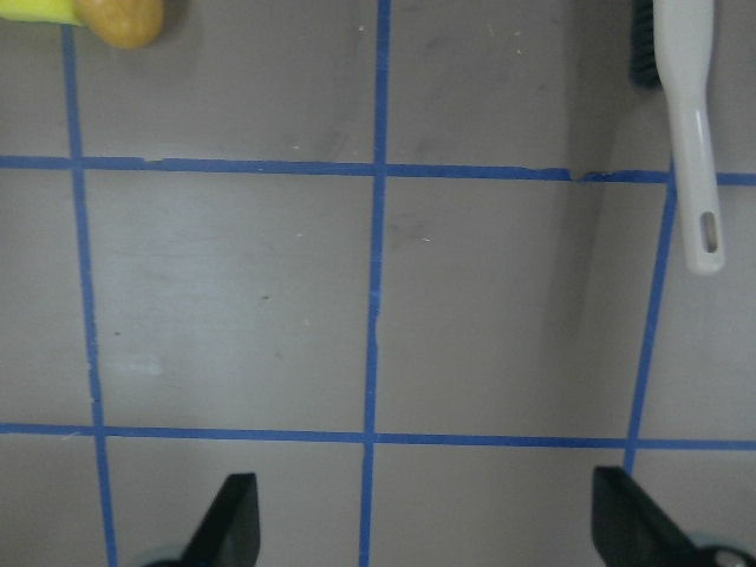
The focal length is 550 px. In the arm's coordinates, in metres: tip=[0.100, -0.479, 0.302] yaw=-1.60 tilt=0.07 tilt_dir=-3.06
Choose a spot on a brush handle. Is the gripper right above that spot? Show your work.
Brush handle: pixel (683, 23)
Going straight down, the gripper lands at: (394, 291)
Gap right in the picture: about 0.194 m
Gap up in the picture: about 0.190 m
Picture right, in the arm's axes = (cos(yaw), sin(yaw)) = (cos(-1.60), sin(-1.60)) = (-0.029, -1.000)
Picture up, in the arm's axes = (-sin(yaw), cos(yaw)) = (1.000, -0.029)
Move = gap right * picture right + gap up * picture up = 0.194 * (-0.029, -1.000) + 0.190 * (1.000, -0.029) = (0.184, -0.200) m
Target = tip + move = (0.100, -0.479) + (0.184, -0.200) = (0.284, -0.679) m
Distance to move = sqrt(0.184^2 + (-0.200)^2) = 0.272 m
Lined up (within 0.02 m)? 0.272 >= 0.02, so no
